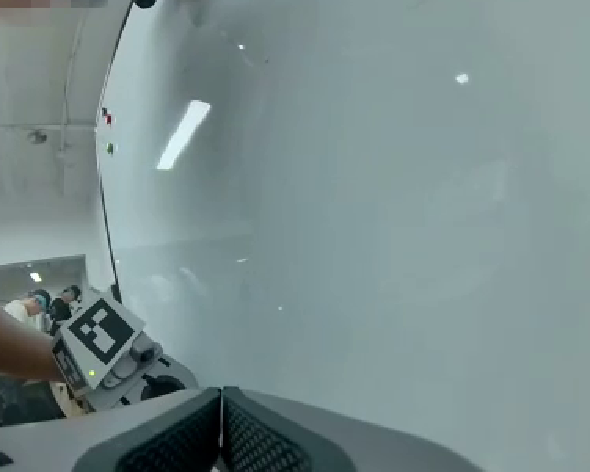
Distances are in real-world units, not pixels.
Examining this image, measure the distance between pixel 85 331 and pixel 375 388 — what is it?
0.235m

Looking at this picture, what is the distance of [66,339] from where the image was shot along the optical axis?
12.6 centimetres

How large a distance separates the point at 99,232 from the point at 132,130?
3282 millimetres

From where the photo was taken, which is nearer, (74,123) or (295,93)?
(295,93)

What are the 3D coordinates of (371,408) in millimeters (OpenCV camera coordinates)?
(50, 97, 120)

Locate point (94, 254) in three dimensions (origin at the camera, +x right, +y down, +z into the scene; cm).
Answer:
(-290.9, 18.5, 269.2)

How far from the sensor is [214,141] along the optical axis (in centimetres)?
20.4

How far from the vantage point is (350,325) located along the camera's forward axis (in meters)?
0.132

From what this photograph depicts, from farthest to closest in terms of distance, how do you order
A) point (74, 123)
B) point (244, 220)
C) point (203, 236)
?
point (74, 123), point (203, 236), point (244, 220)

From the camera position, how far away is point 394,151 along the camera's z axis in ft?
0.380

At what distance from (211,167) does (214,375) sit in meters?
0.227

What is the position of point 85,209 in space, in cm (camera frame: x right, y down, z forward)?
(-312.0, -54.4, 274.3)

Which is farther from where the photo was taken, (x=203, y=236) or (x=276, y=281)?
(x=203, y=236)

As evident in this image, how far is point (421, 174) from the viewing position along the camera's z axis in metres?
0.109

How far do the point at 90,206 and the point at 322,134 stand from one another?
4.130 metres

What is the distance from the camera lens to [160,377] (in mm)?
198

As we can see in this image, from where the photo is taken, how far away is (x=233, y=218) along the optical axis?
194 millimetres

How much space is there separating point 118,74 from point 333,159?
59.9cm

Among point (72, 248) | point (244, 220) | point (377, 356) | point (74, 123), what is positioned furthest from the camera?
point (72, 248)

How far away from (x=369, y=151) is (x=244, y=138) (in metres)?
0.100

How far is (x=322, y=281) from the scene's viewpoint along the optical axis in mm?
143

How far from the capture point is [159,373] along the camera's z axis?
19.9cm

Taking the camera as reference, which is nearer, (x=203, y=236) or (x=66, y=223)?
(x=203, y=236)
